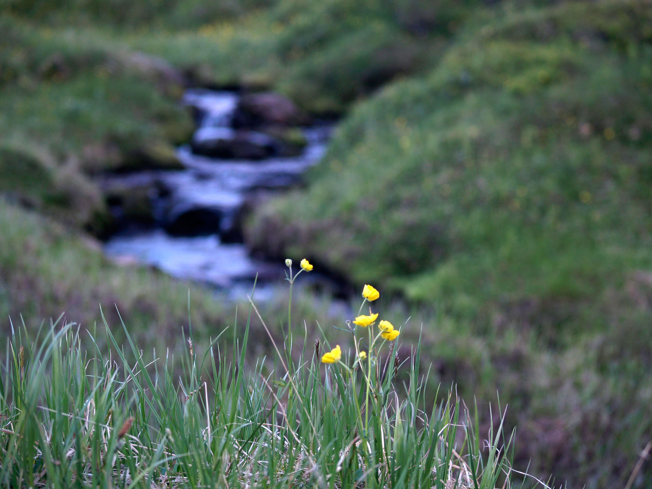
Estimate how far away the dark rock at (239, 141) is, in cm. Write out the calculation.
Opposite edges: (192, 142), (277, 145)
Physical size ≈ 36.7 cm
Size in the image = √((277 - 192)² + (145 - 142)²) = 85 px
Focal length ≈ 2890 px
Depth = focal length · physical size / size in the image = 2890 · 36.7 / 85 = 1247.8 cm
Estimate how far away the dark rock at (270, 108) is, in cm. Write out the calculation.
Opposite edges: (232, 121), (308, 117)
Physical size ≈ 36.4 cm
Size in the image = √((308 - 232)² + (121 - 117)²) = 76 px
Depth = focal length · physical size / size in the image = 2890 · 36.4 / 76 = 1384.2 cm
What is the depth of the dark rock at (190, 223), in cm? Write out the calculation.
Opposite edges: (165, 226), (220, 221)
Physical size ≈ 17.4 cm
Size in the image = √((220 - 165)² + (226 - 221)²) = 55 px
Depth = focal length · physical size / size in the image = 2890 · 17.4 / 55 = 914.3 cm
